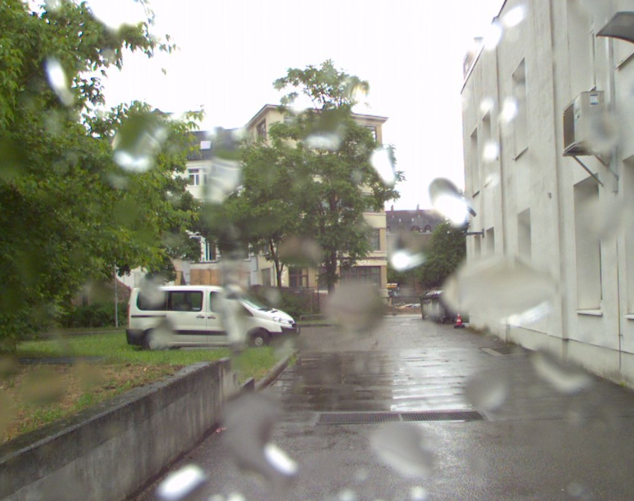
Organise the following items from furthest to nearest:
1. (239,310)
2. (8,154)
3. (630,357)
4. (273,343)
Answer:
(239,310) → (273,343) → (630,357) → (8,154)

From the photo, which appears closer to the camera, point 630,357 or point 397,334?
point 630,357

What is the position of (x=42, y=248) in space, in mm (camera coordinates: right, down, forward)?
(-3167, 0, 6819)

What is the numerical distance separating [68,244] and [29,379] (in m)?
2.21

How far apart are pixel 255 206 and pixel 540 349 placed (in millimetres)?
30497

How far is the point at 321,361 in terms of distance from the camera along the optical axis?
13.2m

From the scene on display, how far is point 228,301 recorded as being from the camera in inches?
639

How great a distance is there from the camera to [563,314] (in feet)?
36.2

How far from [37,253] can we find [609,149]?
26.7 ft

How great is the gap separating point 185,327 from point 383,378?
7407 mm

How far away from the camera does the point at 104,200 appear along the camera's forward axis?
730cm

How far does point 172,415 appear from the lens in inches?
211

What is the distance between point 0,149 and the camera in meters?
6.58

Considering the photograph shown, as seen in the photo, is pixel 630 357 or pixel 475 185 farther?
pixel 475 185

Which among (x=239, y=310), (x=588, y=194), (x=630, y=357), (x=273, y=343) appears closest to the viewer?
(x=630, y=357)

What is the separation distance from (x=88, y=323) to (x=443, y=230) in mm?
51437

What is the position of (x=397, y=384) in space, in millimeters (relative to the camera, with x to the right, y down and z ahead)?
(1377, 2279, 9831)

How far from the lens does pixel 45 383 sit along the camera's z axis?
5643mm

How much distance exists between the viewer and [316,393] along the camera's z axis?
9.25m

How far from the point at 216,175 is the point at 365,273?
20.1m

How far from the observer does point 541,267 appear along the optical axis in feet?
41.4

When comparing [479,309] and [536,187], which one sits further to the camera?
[479,309]

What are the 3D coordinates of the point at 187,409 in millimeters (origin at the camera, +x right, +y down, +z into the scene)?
(-1309, 1604, 5836)
